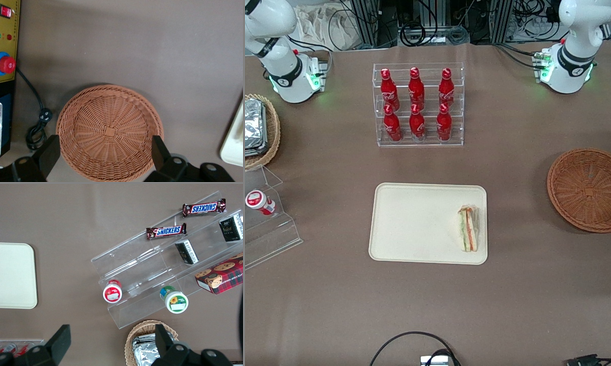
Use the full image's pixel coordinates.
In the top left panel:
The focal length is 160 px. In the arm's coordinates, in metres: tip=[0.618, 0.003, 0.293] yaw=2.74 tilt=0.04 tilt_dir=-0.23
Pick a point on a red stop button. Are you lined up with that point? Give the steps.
Red stop button: at (7, 65)
Spot straight below the gripper: (116, 91)
Error right in the picture ≈ -0.256 m
Error up in the picture ≈ 0.071 m
Picture right, in the arm's axes = (cos(yaw), sin(yaw)) = (cos(2.74), sin(2.74)) = (-0.920, 0.391)
Picture up, in the arm's axes = (-sin(yaw), cos(yaw)) = (-0.391, -0.920)
Move = error right · picture right + error up · picture up = -0.256 · (-0.920, 0.391) + 0.071 · (-0.391, -0.920) = (0.208, -0.165) m
Target = tip + move = (0.618, 0.003) + (0.208, -0.165) = (0.826, -0.162) m
Distance to move = √(0.208² + (-0.165)²) = 0.265 m
Lined up (within 0.02 m)? 0.265 ≥ 0.02, so no
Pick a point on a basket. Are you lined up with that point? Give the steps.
Basket: at (109, 133)
Spot straight below the gripper: (116, 91)
Error right in the picture ≈ -0.026 m
Error up in the picture ≈ -0.136 m
Picture right, in the arm's axes = (cos(yaw), sin(yaw)) = (cos(2.74), sin(2.74)) = (-0.920, 0.391)
Picture up, in the arm's axes = (-sin(yaw), cos(yaw)) = (-0.391, -0.920)
Move = error right · picture right + error up · picture up = -0.026 · (-0.920, 0.391) + (-0.136) · (-0.391, -0.920) = (0.077, 0.115) m
Target = tip + move = (0.618, 0.003) + (0.077, 0.115) = (0.695, 0.118) m
Distance to move = √(0.077² + 0.115²) = 0.138 m
Lined up (within 0.02 m)? 0.138 ≥ 0.02, so no
